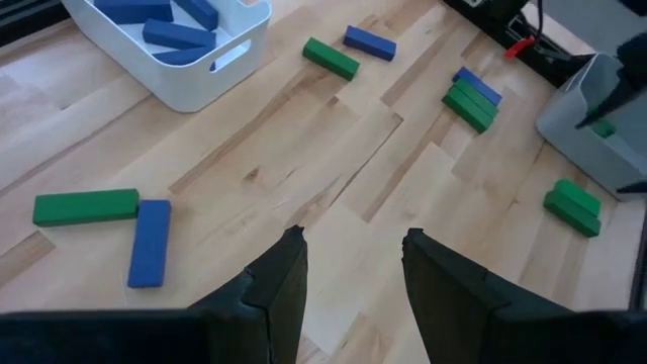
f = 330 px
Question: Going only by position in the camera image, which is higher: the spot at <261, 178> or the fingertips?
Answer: The spot at <261, 178> is higher in the camera image.

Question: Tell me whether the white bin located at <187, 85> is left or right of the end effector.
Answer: Looks like left.

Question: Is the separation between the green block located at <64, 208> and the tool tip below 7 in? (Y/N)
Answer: N

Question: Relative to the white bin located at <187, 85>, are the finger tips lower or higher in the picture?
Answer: In the picture, the finger tips appear lower than the white bin located at <187, 85>.

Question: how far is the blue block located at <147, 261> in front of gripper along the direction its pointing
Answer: The blue block located at <147, 261>: 13.7 cm.

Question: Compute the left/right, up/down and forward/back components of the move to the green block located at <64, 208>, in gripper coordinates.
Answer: It's 23.2 cm left, 5.7 cm down and 15.3 cm forward.

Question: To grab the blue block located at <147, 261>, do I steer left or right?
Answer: The blue block located at <147, 261>? left.

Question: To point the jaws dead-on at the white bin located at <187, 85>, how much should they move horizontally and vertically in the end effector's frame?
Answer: In the gripper's frame, pointing the fingers straight at the white bin located at <187, 85> calls for a shift of 14.3 cm left and 3.9 cm up.

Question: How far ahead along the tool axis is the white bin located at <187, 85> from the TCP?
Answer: 22.7 cm or so.

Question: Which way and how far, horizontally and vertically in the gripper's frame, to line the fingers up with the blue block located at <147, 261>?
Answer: To center the blue block located at <147, 261> on the tool axis, the gripper moves 16.1 cm left and 9.8 cm down.

